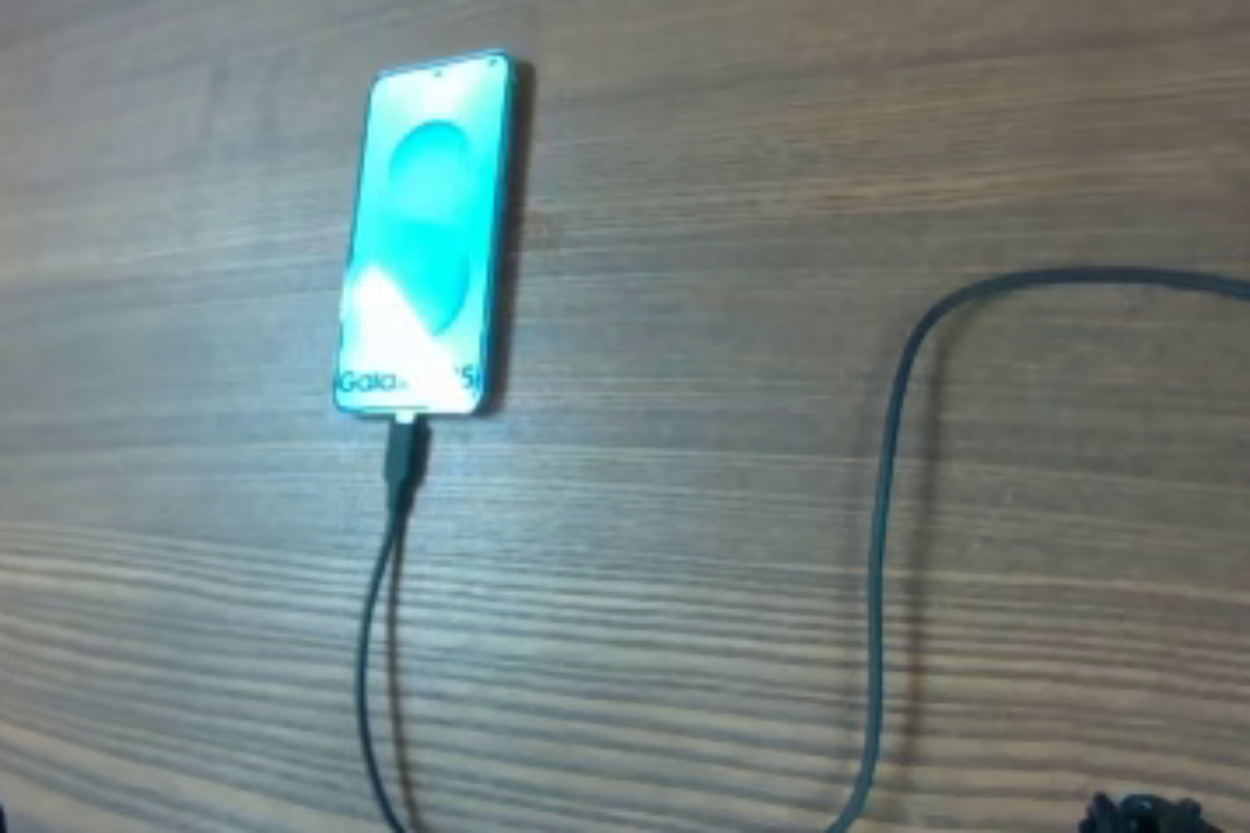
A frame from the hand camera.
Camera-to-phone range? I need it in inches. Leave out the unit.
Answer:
17.9
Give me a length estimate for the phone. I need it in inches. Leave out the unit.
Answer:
5.7
